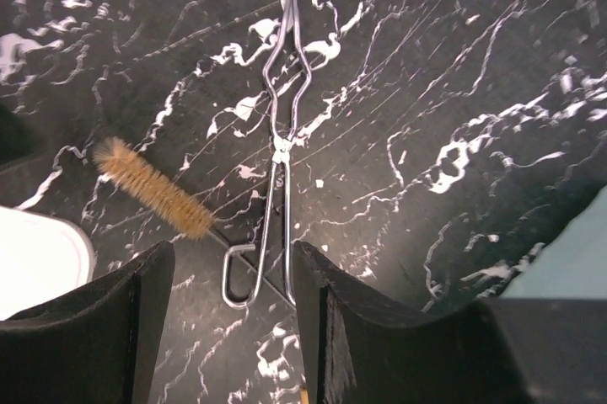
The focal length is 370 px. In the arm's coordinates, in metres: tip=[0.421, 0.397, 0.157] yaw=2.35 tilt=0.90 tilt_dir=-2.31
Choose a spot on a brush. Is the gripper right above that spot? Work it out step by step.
Brush: pixel (153, 189)
Spot straight below the gripper: (249, 233)
Offset right in the image ≈ -0.067 m
Offset up in the image ≈ 0.032 m
Image right, in the arm's axes = (cos(yaw), sin(yaw)) = (cos(2.35), sin(2.35)) = (-0.703, 0.711)
Image up, in the arm's axes = (-sin(yaw), cos(yaw)) = (-0.711, -0.703)
Move = offset right * image right + offset up * image up = -0.067 * (-0.703, 0.711) + 0.032 * (-0.711, -0.703) = (0.024, -0.070) m
Goal = tip + move = (0.421, 0.397) + (0.024, -0.070) = (0.445, 0.327) m
Length of the move = sqrt(0.024^2 + (-0.070)^2) = 0.074 m
Lined up (within 0.02 m)? 0.074 >= 0.02, so no
